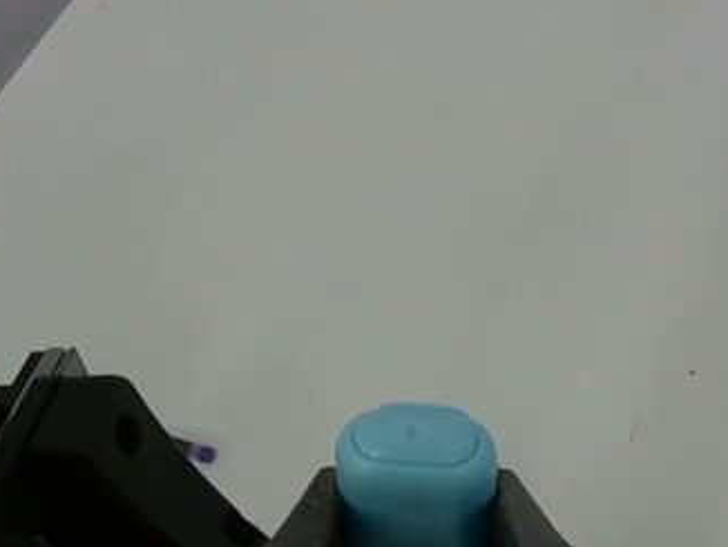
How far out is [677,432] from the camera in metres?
0.434

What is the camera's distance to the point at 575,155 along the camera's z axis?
54.6cm

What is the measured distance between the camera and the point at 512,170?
54.9 cm

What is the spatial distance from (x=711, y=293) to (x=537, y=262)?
0.099m

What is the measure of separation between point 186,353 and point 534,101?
0.273 metres

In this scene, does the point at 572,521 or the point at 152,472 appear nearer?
the point at 152,472

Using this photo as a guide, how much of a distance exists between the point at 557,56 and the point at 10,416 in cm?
50.4

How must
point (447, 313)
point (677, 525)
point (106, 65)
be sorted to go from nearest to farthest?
point (677, 525), point (447, 313), point (106, 65)

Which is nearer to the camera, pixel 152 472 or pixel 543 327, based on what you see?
pixel 152 472

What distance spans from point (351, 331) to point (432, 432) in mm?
385

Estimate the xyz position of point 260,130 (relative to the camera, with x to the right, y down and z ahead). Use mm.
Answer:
(-70, -96, 615)

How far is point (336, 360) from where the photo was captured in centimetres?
50.2

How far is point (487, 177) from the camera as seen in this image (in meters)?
0.551

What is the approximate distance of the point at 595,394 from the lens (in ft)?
1.494

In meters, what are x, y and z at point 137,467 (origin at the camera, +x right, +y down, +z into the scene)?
(-0.041, 0.036, 0.160)

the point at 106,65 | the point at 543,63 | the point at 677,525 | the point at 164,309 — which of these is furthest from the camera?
the point at 106,65

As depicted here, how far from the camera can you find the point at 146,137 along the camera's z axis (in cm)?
63.6

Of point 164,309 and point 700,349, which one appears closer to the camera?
point 700,349

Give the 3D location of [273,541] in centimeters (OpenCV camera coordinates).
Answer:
(-1.2, 3.4, 11.0)

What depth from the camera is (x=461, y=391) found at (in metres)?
0.474

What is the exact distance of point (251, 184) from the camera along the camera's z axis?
1.936 ft

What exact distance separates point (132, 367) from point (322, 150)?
0.612ft

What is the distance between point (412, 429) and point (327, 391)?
370 millimetres
